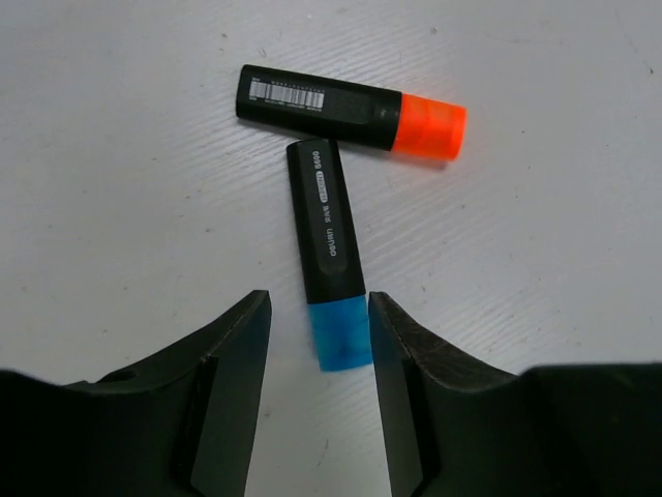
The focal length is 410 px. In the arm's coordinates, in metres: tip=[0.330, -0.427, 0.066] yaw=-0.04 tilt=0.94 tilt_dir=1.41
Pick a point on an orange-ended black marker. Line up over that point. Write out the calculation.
Orange-ended black marker: pixel (387, 119)
Spot straight below the gripper: (309, 293)
Gap right in the image ≈ 0.035 m
Gap up in the image ≈ 0.077 m
Image right, in the arm's axes = (cos(yaw), sin(yaw)) = (cos(-0.04), sin(-0.04)) = (0.999, -0.040)
Image up, in the arm's axes = (-sin(yaw), cos(yaw)) = (0.040, 0.999)
Move = gap right × image right + gap up × image up = 0.035 × (0.999, -0.040) + 0.077 × (0.040, 0.999) = (0.038, 0.076) m
Target = tip + move = (0.330, -0.427) + (0.038, 0.076) = (0.368, -0.351) m
Distance to move = √(0.038² + 0.076²) = 0.085 m
Lined up to begin with (within 0.02 m)? 0.085 ≥ 0.02, so no
